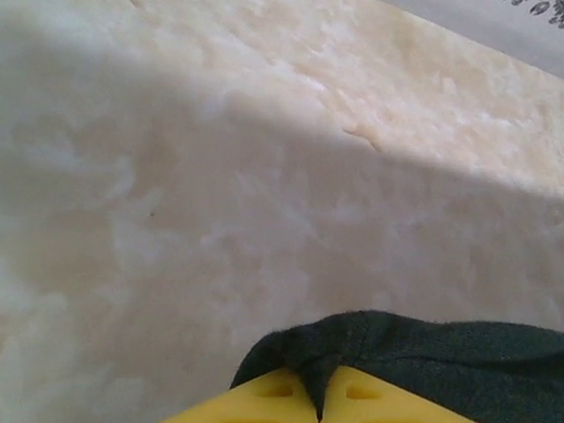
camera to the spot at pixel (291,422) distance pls 71 millimetres
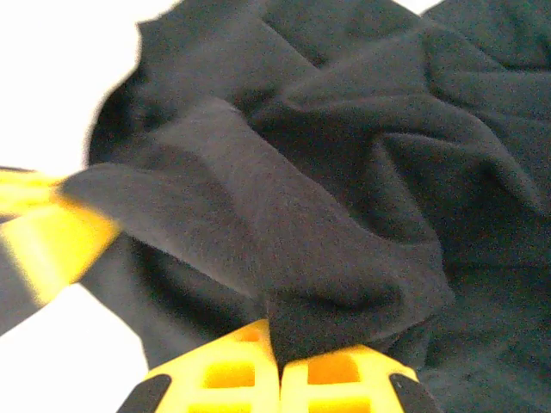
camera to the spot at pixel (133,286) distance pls 213 millimetres
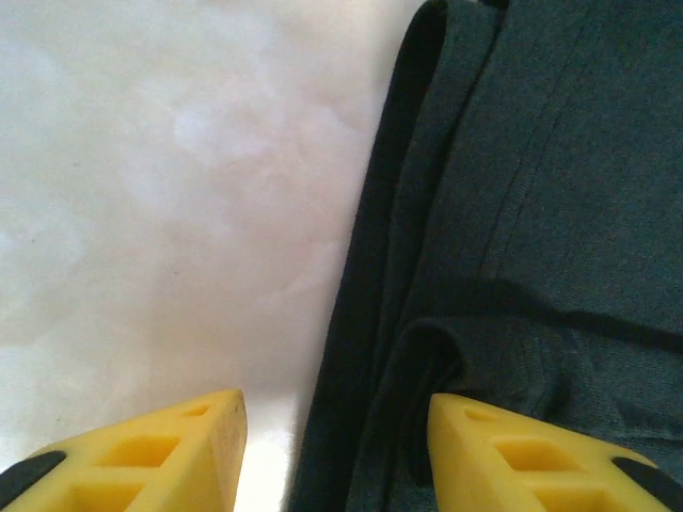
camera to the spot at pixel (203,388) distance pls 94 millimetres
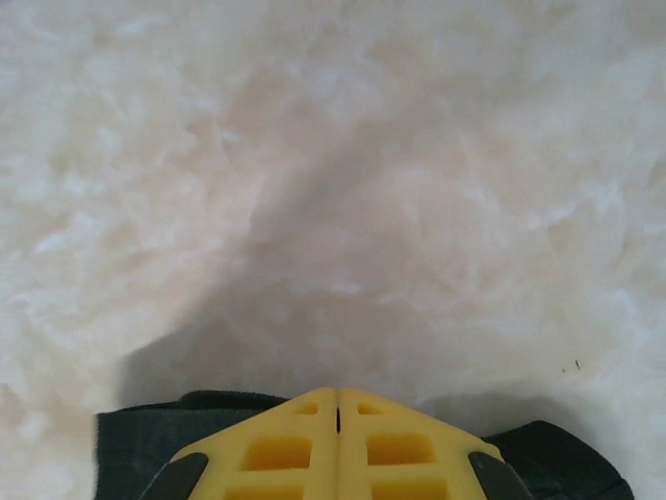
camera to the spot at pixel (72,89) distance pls 210 millimetres
